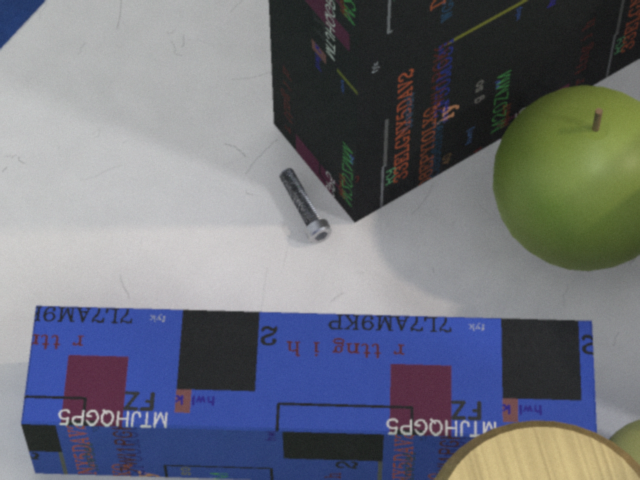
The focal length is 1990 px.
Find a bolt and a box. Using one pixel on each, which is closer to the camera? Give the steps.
Bolt: pixel (305, 208), depth ≈ 71.8 cm
Box: pixel (289, 390), depth ≈ 64.3 cm
Comparison: 64.3 < 71.8
Closer: box
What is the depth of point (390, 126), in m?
0.685
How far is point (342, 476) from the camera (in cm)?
66.3
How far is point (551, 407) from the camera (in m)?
0.640
